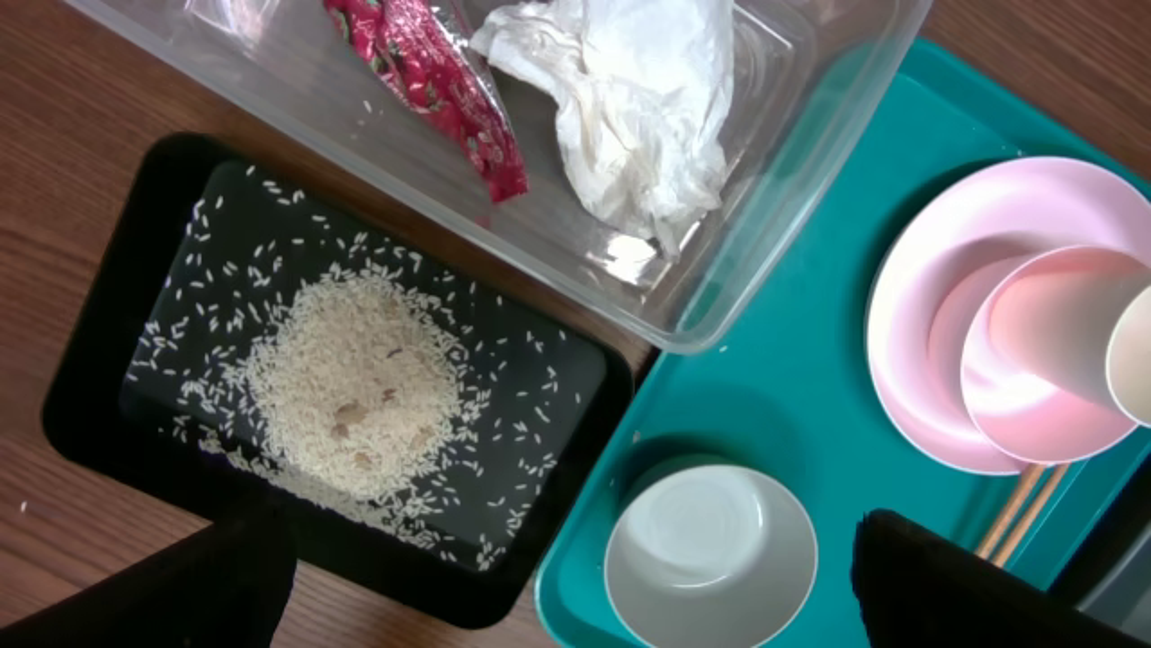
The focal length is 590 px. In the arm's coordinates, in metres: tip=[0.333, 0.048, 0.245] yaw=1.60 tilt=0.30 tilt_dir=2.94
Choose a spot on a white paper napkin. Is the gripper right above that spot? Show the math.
White paper napkin: pixel (630, 108)
Going straight down, the gripper lands at: (547, 310)
Gap right in the image ~ 0.041 m
Gap up in the image ~ 0.108 m
Image right, in the arm's axes = (cos(yaw), sin(yaw)) = (cos(1.60), sin(1.60)) = (-0.029, 1.000)
Image up, in the arm's axes = (-sin(yaw), cos(yaw)) = (-1.000, -0.029)
Move = gap right * image right + gap up * image up = 0.041 * (-0.029, 1.000) + 0.108 * (-1.000, -0.029) = (-0.109, 0.038) m
Goal = tip + move = (0.333, 0.048) + (-0.109, 0.038) = (0.224, 0.086) m
Distance to move = sqrt((-0.109)**2 + 0.038**2) = 0.115 m
Lined up (within 0.02 m)? 0.115 >= 0.02, so no
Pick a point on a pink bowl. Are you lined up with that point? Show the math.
Pink bowl: pixel (1035, 362)
Going straight down, the gripper lands at: (547, 310)
Gap right in the image ~ 0.265 m
Gap up in the image ~ -0.022 m
Image right, in the arm's axes = (cos(yaw), sin(yaw)) = (cos(1.60), sin(1.60)) = (-0.029, 1.000)
Image up, in the arm's axes = (-sin(yaw), cos(yaw)) = (-1.000, -0.029)
Move = gap right * image right + gap up * image up = 0.265 * (-0.029, 1.000) + (-0.022) * (-1.000, -0.029) = (0.014, 0.266) m
Goal = tip + move = (0.333, 0.048) + (0.014, 0.266) = (0.347, 0.314) m
Distance to move = sqrt(0.014**2 + 0.266**2) = 0.266 m
Lined up (within 0.02 m)? 0.266 >= 0.02, so no
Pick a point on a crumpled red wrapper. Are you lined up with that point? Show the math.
Crumpled red wrapper: pixel (434, 81)
Going straight down, the gripper lands at: (547, 310)
Gap right in the image ~ -0.056 m
Gap up in the image ~ 0.120 m
Image right, in the arm's axes = (cos(yaw), sin(yaw)) = (cos(1.60), sin(1.60)) = (-0.029, 1.000)
Image up, in the arm's axes = (-sin(yaw), cos(yaw)) = (-1.000, -0.029)
Move = gap right * image right + gap up * image up = -0.056 * (-0.029, 1.000) + 0.120 * (-1.000, -0.029) = (-0.118, -0.059) m
Goal = tip + move = (0.333, 0.048) + (-0.118, -0.059) = (0.215, -0.011) m
Distance to move = sqrt((-0.118)**2 + (-0.059)**2) = 0.132 m
Lined up (within 0.02 m)? 0.132 >= 0.02, so no
